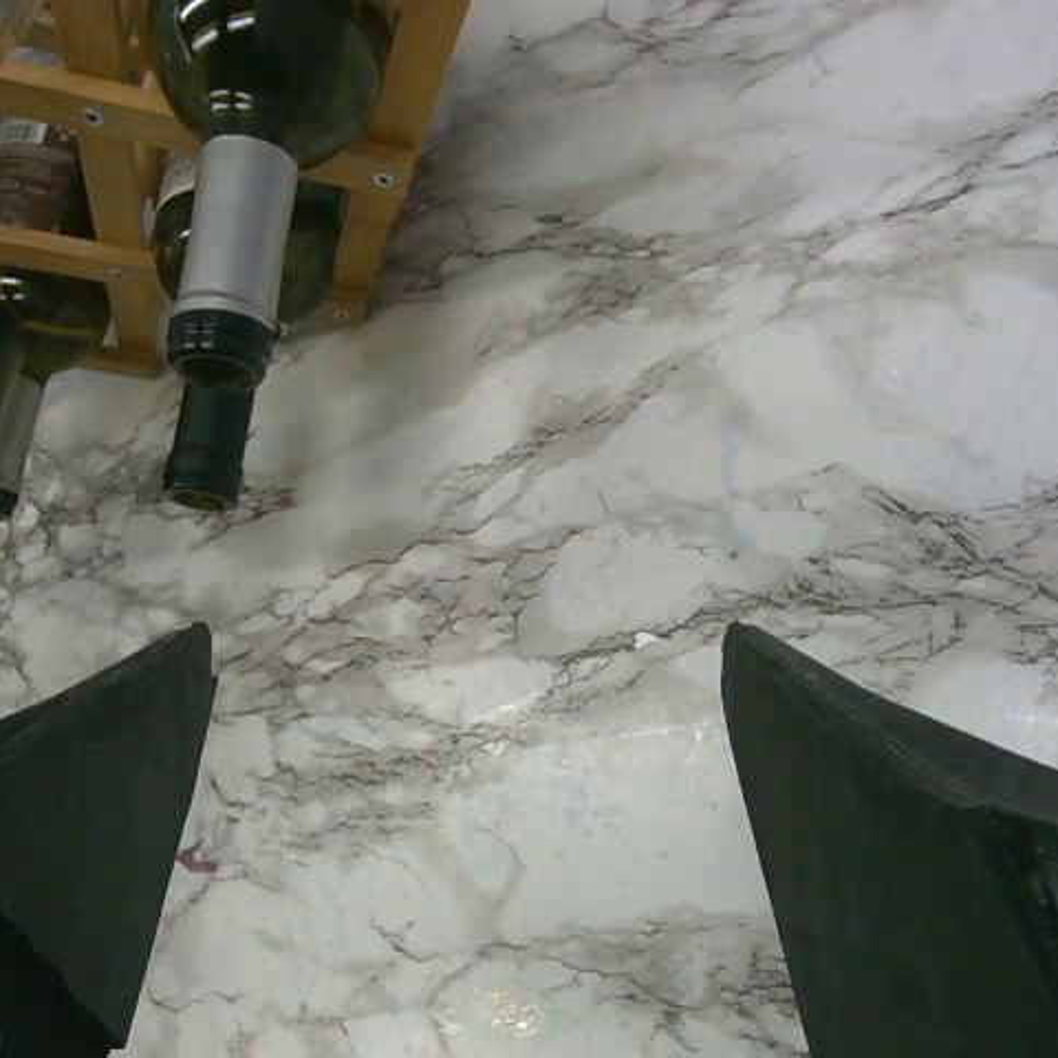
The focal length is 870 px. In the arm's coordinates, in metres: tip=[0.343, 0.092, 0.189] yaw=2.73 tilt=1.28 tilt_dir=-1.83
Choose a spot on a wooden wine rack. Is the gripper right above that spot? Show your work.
Wooden wine rack: pixel (106, 98)
Where the gripper would land: (731, 756)
Error right in the image ≈ -0.146 m
Error up in the image ≈ 0.215 m
Image right, in the arm's axes = (cos(yaw), sin(yaw)) = (cos(2.73), sin(2.73)) = (-0.916, 0.400)
Image up, in the arm's axes = (-sin(yaw), cos(yaw)) = (-0.400, -0.916)
Move = error right × image right + error up × image up = -0.146 × (-0.916, 0.400) + 0.215 × (-0.400, -0.916) = (0.048, -0.255) m
Target = tip + move = (0.343, 0.092) + (0.048, -0.255) = (0.391, -0.163) m
Length of the move = √(0.048² + (-0.255)²) = 0.259 m
Lined up (within 0.02 m)? 0.259 ≥ 0.02, so no
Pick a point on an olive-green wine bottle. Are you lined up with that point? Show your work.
Olive-green wine bottle: pixel (29, 186)
Where the gripper would land: (731, 756)
Error right in the image ≈ -0.279 m
Error up in the image ≈ 0.280 m
Image right, in the arm's axes = (cos(yaw), sin(yaw)) = (cos(2.73), sin(2.73)) = (-0.916, 0.400)
Image up, in the arm's axes = (-sin(yaw), cos(yaw)) = (-0.400, -0.916)
Move = error right × image right + error up × image up = -0.279 × (-0.916, 0.400) + 0.280 × (-0.400, -0.916) = (0.144, -0.368) m
Target = tip + move = (0.343, 0.092) + (0.144, -0.368) = (0.487, -0.276) m
Length of the move = √(0.144² + (-0.368)²) = 0.395 m
Lined up (within 0.02 m)? 0.395 ≥ 0.02, so no
